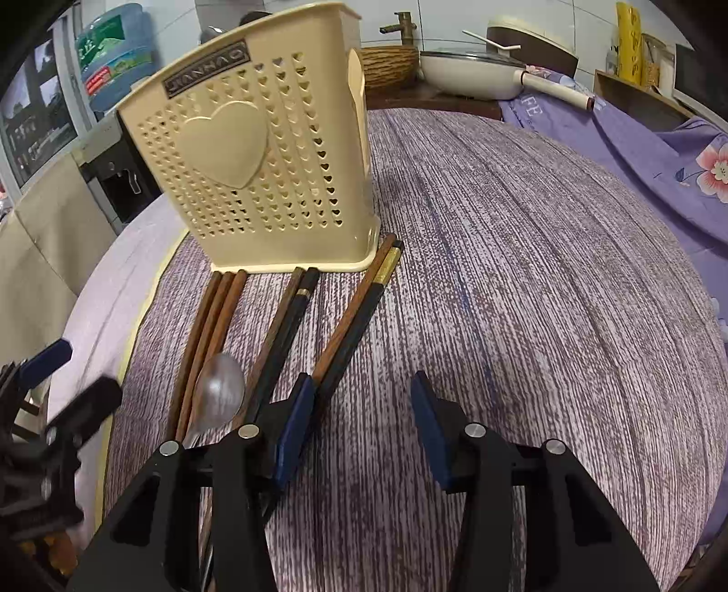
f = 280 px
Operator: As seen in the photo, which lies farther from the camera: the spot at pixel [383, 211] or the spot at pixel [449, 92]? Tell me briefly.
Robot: Probably the spot at pixel [449, 92].
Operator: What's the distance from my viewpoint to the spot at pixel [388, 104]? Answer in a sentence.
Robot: That's 52.9 centimeters.
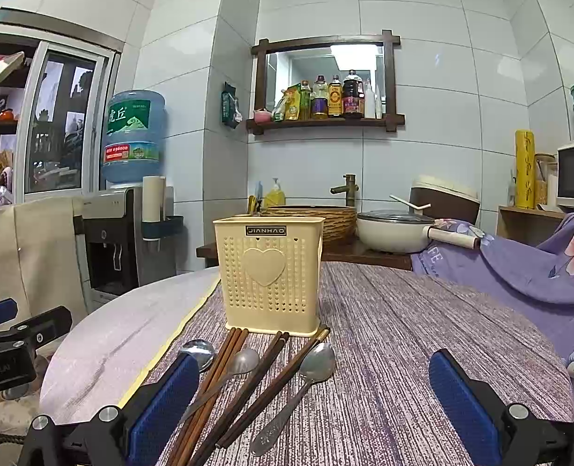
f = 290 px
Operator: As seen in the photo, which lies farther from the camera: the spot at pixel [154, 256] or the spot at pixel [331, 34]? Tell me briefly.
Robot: Probably the spot at pixel [331, 34].
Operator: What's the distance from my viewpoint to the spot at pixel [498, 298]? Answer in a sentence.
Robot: That's 61.4 centimeters.
